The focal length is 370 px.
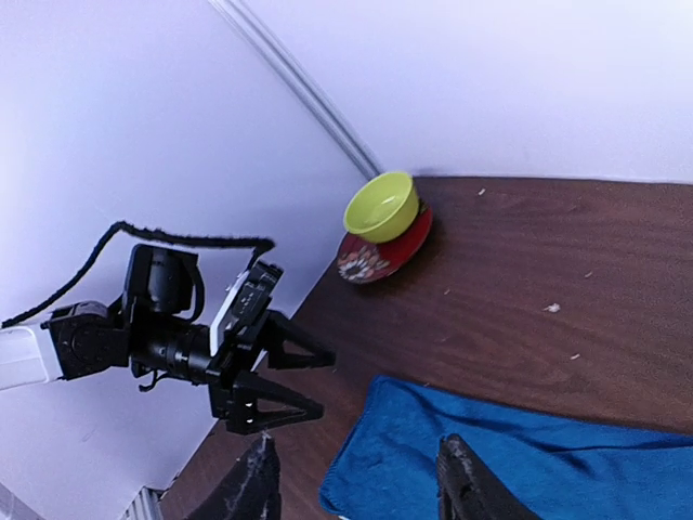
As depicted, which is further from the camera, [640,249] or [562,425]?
[640,249]

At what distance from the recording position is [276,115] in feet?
1.82

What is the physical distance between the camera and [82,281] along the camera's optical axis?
417mm

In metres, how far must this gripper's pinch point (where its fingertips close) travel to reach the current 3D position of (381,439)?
0.26

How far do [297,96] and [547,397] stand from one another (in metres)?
0.55

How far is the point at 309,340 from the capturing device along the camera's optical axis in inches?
14.37

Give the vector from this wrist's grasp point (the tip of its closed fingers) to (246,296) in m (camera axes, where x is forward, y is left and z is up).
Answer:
(0.183, 0.083, 0.025)

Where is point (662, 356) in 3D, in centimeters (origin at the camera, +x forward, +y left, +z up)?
(20.7, -24.1, -7.7)

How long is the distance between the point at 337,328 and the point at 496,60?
37.6cm

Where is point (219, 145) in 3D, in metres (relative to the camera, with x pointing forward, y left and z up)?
(0.510, 0.199, 0.168)

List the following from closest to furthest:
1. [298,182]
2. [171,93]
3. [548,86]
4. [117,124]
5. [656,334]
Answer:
[656,334] → [548,86] → [117,124] → [171,93] → [298,182]

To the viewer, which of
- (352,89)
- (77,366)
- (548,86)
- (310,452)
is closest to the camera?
(77,366)

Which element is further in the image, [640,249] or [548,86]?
[548,86]

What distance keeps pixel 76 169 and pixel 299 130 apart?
356mm

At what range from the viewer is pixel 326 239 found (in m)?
0.64

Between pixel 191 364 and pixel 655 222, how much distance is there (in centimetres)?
44.8

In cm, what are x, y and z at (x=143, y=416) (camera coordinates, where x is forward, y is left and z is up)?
(48.2, 33.1, -25.2)

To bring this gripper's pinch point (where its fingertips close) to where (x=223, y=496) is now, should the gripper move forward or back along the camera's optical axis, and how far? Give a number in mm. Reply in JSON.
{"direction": "back", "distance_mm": 31}

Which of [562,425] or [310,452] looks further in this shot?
[310,452]

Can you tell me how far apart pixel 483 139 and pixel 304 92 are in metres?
0.30

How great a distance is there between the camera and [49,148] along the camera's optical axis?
362 mm

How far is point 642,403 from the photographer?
19.8 cm

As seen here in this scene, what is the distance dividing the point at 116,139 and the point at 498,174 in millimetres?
535

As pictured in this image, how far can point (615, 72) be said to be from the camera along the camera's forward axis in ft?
0.80

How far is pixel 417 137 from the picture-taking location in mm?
525

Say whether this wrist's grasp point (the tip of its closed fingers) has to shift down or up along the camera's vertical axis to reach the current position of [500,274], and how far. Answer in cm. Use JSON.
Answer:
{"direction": "up", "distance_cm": 3.7}

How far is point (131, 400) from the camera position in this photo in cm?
47.0
